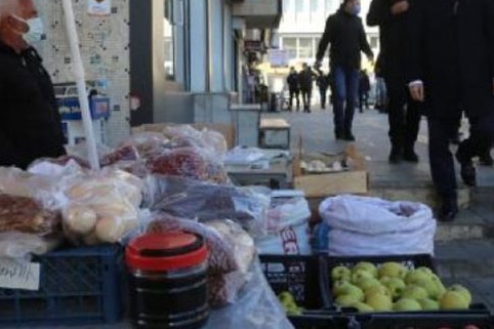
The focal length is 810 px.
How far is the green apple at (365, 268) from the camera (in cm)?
362.9
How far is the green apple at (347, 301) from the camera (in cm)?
322.9
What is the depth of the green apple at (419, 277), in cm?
349.6
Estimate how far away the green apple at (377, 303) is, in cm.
322.8
